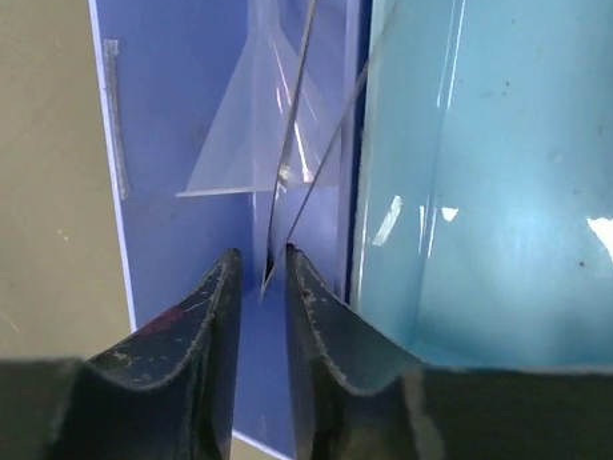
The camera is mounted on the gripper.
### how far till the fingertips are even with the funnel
about 6 centimeters

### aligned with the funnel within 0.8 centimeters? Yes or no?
no

